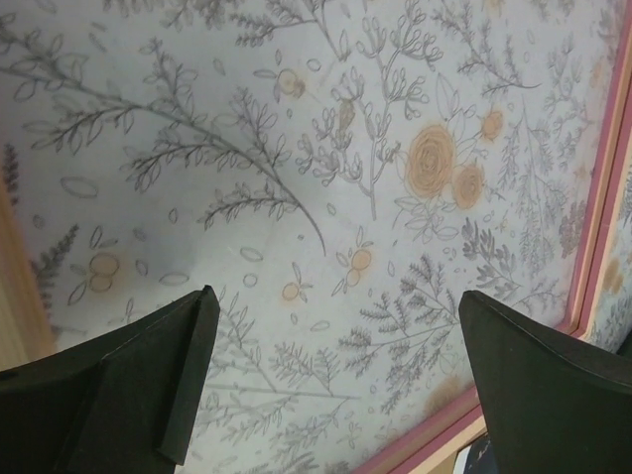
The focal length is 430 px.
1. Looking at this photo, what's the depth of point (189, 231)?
16.0 centimeters
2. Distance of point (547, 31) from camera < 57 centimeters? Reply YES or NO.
YES
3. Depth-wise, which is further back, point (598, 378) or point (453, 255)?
point (453, 255)
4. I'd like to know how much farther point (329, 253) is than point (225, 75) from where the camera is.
5.1 centimeters
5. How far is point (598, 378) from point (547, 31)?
26.0 centimeters
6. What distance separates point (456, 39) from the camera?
21.2 centimeters
